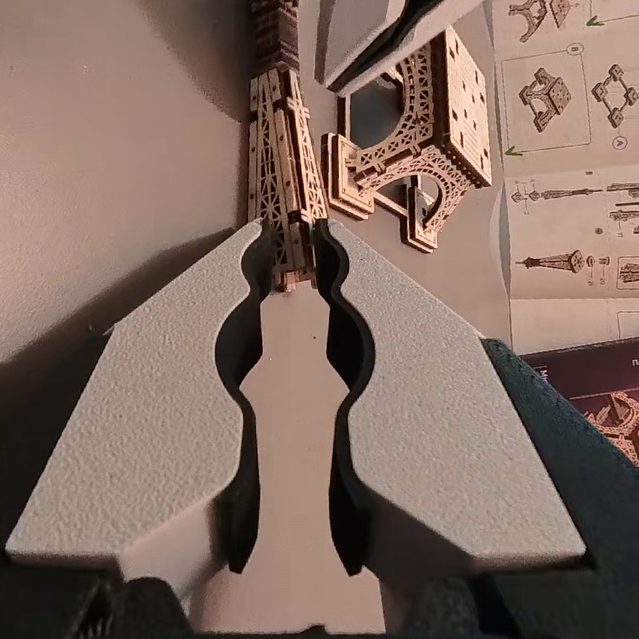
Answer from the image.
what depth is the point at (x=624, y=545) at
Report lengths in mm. 68 millimeters
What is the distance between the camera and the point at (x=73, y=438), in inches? 3.0 inches
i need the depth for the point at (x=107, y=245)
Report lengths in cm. 12.0 centimeters
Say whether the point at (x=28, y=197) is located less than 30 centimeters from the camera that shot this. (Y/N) Y
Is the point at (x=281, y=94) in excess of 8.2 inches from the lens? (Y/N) N
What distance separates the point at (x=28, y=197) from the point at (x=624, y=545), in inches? 4.3 inches
